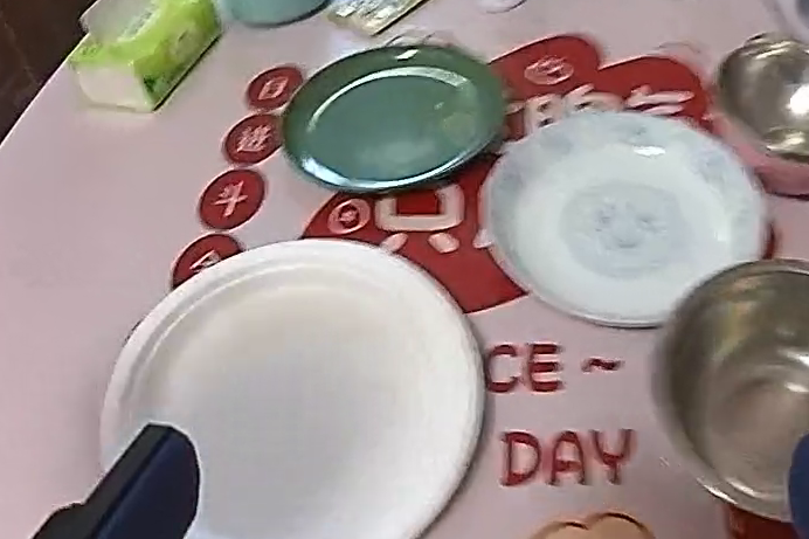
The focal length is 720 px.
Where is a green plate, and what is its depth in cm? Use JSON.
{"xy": [395, 117], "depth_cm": 55.1}
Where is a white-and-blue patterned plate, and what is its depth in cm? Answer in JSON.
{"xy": [627, 215], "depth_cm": 46.6}
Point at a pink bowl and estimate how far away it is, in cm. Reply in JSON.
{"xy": [801, 110], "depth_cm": 47.6}
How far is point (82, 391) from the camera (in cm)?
40.6
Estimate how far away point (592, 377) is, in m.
0.396
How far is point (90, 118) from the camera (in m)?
0.605
